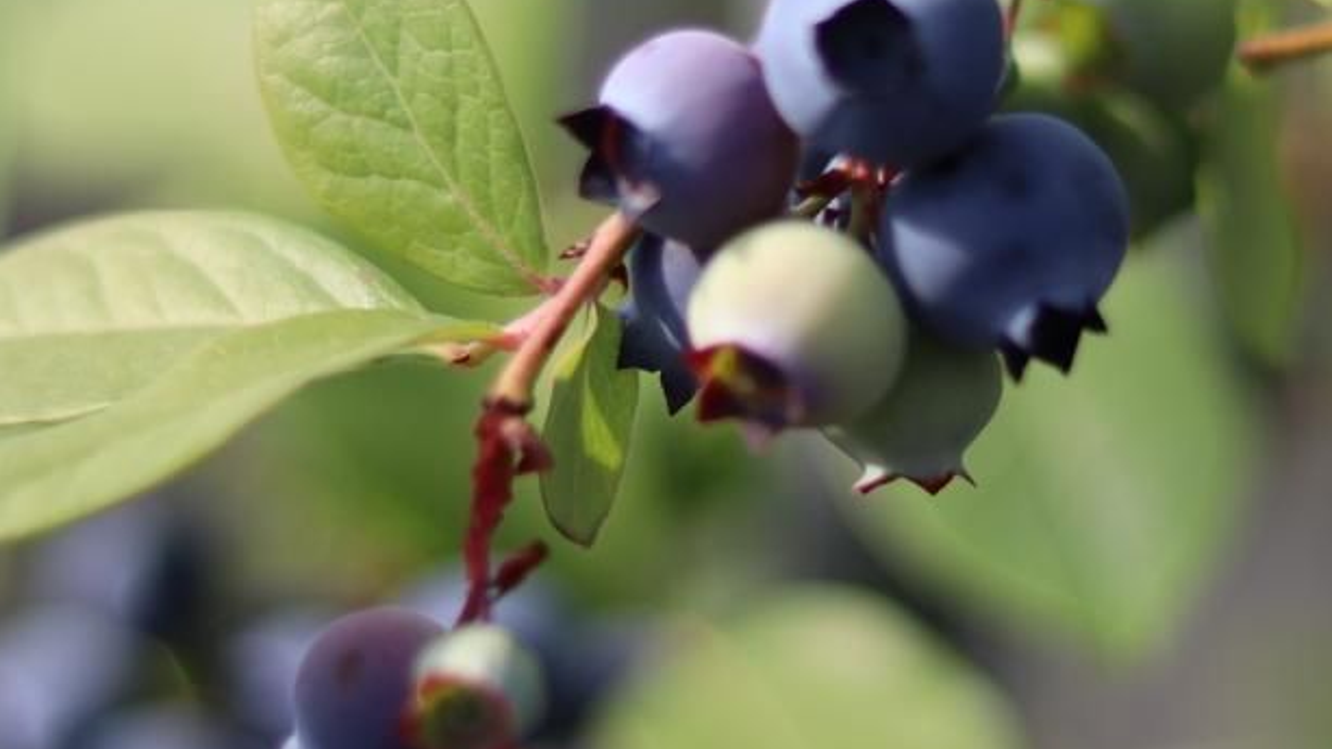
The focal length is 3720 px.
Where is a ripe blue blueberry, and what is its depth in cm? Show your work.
Pixel: (1011, 239)
Edges: (922, 320), (1102, 153)
Span in pixels = sqrt((1102 - 922)^2 + (320 - 153)^2) = 246 px
Real span: about 1.4 cm
Depth = focal length * real span / span in pixels = 3720 * 1.4 / 246 = 21.2 cm
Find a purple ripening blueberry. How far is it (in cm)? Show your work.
Pixel: (687, 140)
Edges: (605, 77), (778, 211)
Span in pixels = sqrt((778 - 605)^2 + (211 - 77)^2) = 219 px
Real span: about 1.2 cm
Depth = focal length * real span / span in pixels = 3720 * 1.2 / 219 = 20.4 cm
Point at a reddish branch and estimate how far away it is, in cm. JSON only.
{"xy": [618, 235], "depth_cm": 21.0}
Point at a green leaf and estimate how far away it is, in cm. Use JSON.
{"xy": [148, 426], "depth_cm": 19.3}
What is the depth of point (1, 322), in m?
0.220
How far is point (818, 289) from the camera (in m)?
0.201
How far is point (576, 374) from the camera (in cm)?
21.3
